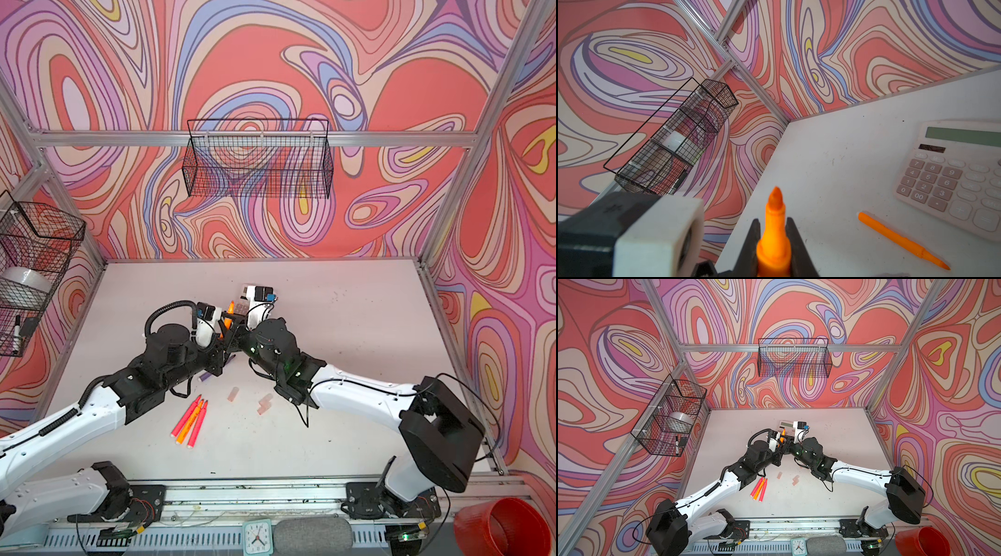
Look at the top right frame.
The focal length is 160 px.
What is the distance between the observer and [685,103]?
0.538 m

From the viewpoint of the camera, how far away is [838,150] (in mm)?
446

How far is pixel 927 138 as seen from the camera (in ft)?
0.921

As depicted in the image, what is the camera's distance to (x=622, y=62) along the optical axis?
474 millimetres

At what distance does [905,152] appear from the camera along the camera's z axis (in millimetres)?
320

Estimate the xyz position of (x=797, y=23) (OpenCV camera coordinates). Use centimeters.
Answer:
(8.0, -32.1, 46.4)

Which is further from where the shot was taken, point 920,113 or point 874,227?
point 920,113

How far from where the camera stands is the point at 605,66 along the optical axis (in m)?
0.450

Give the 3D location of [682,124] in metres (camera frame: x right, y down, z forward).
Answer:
(-0.303, -0.043, 0.532)

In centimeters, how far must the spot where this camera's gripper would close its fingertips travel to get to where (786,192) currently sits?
41.2

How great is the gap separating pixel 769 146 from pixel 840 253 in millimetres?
517

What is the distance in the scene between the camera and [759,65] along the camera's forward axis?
0.653 m

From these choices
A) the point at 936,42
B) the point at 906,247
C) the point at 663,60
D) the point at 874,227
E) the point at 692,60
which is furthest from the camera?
the point at 692,60

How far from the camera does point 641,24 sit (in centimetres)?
50.8

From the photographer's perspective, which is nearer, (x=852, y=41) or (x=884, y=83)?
(x=852, y=41)

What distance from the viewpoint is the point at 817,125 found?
59.4 cm

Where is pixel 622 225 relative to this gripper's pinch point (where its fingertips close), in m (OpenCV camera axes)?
(-0.052, -0.021, -0.039)

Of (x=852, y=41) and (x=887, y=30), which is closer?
(x=887, y=30)

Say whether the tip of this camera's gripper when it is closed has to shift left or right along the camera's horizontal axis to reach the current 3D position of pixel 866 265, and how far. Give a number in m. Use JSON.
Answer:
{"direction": "right", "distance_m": 0.160}

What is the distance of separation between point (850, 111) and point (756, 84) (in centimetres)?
42.2

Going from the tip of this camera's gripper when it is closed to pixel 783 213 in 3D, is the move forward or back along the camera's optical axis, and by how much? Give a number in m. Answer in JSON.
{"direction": "back", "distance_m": 0.025}

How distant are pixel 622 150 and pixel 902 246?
68.4cm

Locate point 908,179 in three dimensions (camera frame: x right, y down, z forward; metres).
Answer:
(0.244, 0.068, 0.273)

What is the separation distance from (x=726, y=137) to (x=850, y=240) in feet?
1.704

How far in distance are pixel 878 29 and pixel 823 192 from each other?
399mm

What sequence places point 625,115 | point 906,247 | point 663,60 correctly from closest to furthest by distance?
point 906,247
point 625,115
point 663,60

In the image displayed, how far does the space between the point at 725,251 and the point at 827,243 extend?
14.39 inches
